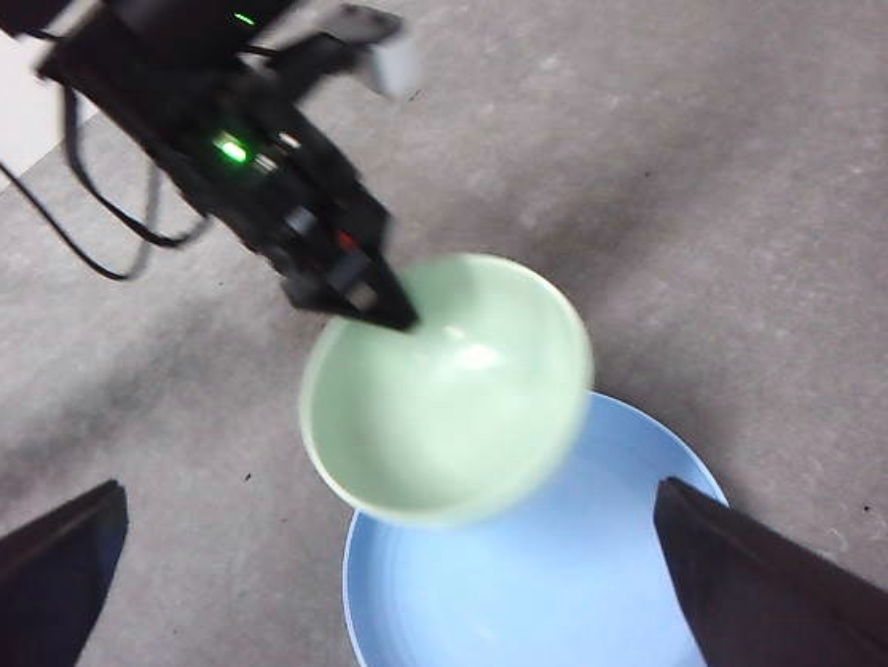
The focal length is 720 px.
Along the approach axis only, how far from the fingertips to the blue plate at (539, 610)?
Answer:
about 186 millimetres
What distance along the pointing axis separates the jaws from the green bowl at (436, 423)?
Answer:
about 212 millimetres
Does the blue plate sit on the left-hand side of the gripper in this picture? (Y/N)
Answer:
N
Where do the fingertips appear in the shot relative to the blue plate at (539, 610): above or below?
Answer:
above
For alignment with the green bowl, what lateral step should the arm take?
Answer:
22 millimetres to the right
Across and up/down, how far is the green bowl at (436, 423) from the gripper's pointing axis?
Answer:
22 millimetres to the right; 101 millimetres down
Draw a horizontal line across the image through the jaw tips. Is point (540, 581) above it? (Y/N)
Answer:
N
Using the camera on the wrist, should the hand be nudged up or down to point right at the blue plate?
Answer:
down
